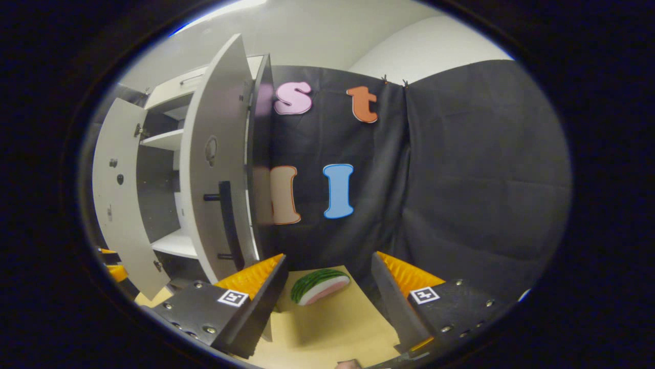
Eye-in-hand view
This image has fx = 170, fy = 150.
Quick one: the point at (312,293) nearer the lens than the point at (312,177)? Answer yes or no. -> yes
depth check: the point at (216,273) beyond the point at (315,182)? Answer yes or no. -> no
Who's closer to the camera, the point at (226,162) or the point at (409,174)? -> the point at (226,162)
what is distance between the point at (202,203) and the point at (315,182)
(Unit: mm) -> 695 mm
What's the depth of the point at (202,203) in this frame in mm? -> 176 mm
